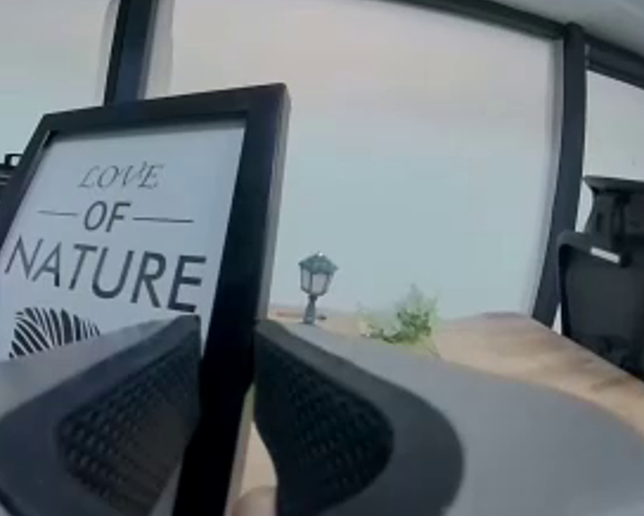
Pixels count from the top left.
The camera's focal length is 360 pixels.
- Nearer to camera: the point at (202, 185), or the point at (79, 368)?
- The point at (79, 368).
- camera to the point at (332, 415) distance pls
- 0.09m or so.
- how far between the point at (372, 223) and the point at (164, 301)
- Approximately 1.16m.
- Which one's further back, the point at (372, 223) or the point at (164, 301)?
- The farther one is the point at (372, 223).
